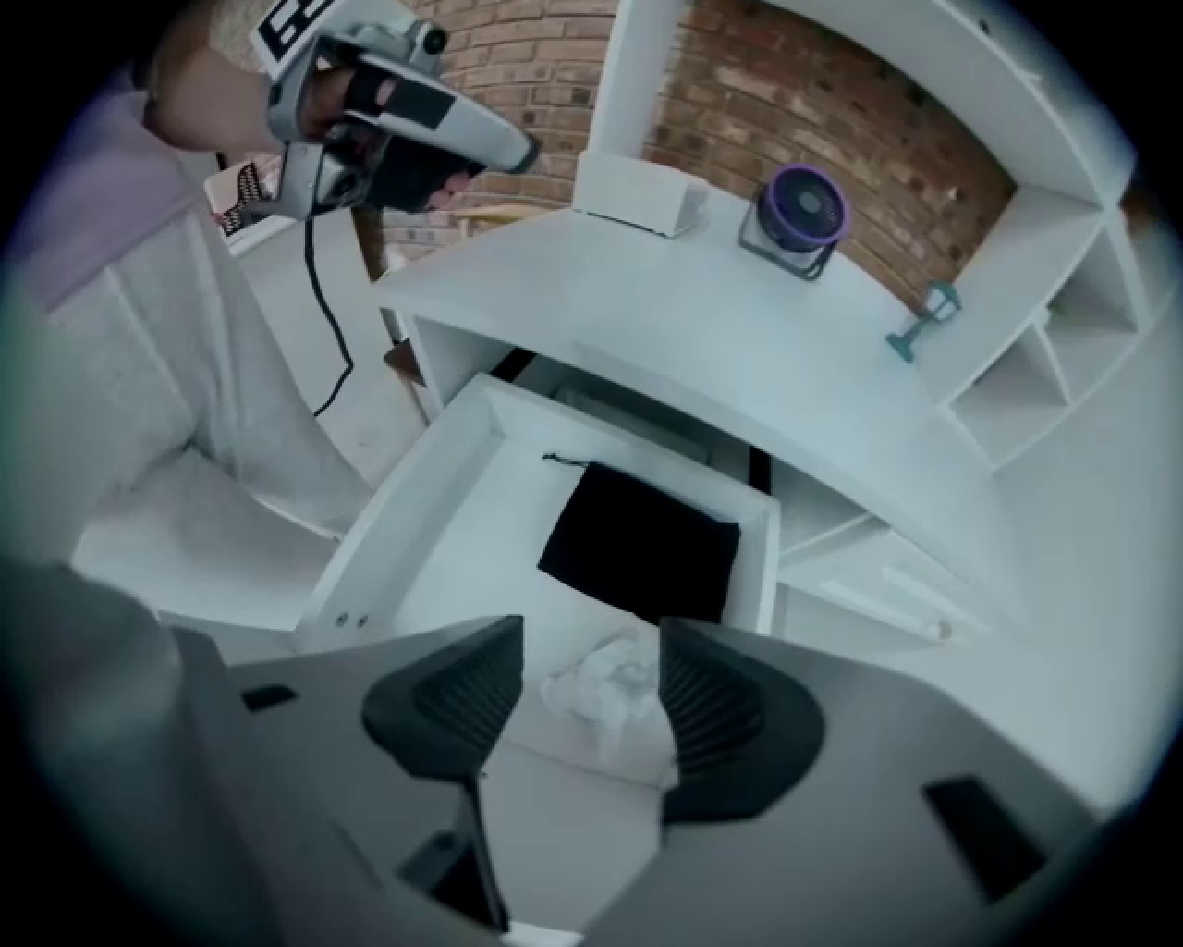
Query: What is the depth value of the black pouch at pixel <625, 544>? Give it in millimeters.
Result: 268 millimeters.
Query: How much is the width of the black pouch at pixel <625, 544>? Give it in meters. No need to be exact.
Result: 0.12 meters.
